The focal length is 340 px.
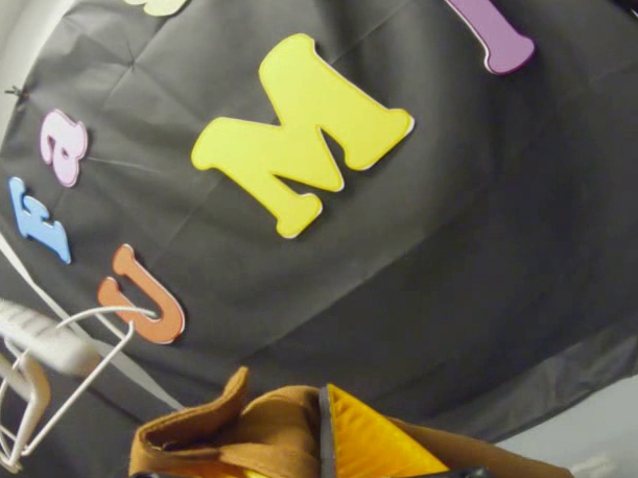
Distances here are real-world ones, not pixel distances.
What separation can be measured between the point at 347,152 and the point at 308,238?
20.5cm

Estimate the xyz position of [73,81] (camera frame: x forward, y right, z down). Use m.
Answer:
(0.606, -0.635, -0.486)

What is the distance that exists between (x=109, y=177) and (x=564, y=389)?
1.546 m

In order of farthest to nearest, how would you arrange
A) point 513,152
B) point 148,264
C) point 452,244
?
point 148,264 > point 452,244 > point 513,152

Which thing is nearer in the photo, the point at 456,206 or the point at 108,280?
the point at 456,206

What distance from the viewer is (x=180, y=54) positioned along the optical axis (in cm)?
56.0

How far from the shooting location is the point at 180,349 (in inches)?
33.26

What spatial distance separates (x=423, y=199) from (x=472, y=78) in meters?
0.281

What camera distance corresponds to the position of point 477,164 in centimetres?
56.0

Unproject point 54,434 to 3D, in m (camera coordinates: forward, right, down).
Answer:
(0.650, -0.879, 0.722)

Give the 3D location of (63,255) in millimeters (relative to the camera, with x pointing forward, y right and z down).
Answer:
(809, -785, 43)

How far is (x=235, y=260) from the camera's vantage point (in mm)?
707

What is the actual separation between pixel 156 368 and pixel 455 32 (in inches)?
49.58

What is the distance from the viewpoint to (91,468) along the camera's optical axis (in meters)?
0.661

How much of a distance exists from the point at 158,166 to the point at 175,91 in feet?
0.625

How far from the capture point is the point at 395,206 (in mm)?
612

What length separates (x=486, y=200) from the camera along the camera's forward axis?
590 millimetres

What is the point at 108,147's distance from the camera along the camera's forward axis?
662mm

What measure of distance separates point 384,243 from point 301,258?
6.79 inches

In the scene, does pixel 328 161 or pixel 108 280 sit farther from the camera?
pixel 108 280

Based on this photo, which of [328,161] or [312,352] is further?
[312,352]

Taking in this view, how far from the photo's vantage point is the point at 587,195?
1.800 ft

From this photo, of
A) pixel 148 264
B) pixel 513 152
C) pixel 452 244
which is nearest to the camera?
pixel 513 152
